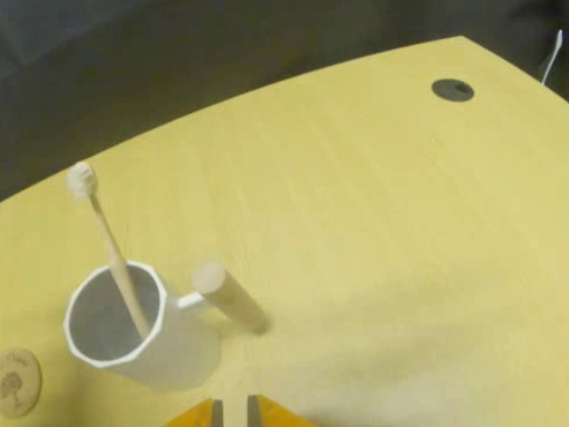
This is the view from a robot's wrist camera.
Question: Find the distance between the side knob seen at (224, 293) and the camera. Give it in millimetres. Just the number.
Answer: 214

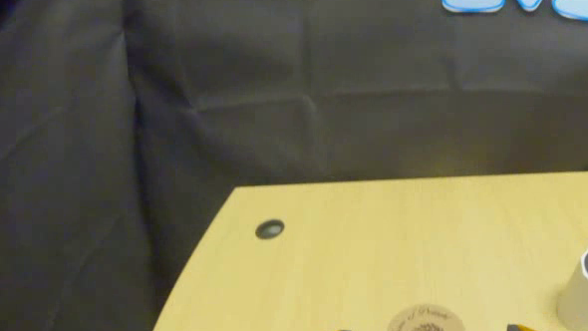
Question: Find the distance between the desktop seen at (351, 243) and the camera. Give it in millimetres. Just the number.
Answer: 490

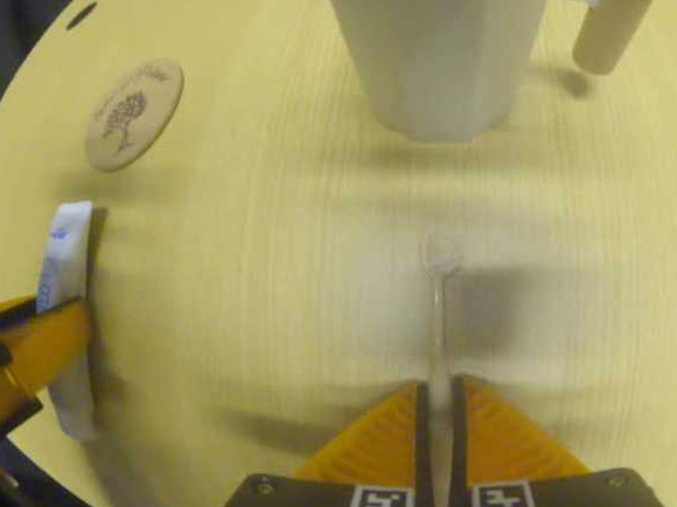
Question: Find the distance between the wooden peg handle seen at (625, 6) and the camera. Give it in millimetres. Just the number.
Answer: 83

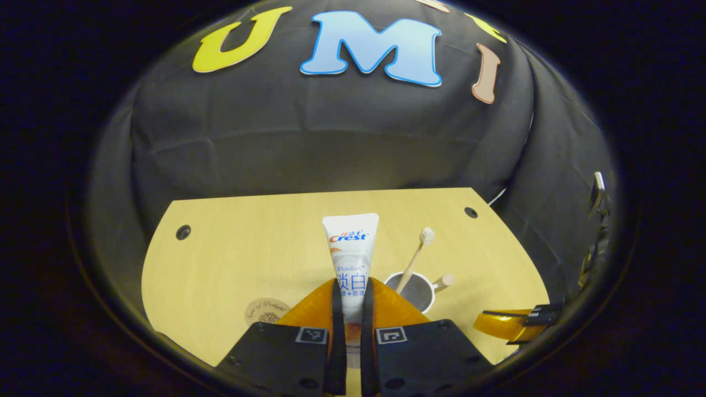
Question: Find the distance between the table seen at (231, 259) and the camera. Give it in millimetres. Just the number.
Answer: 293

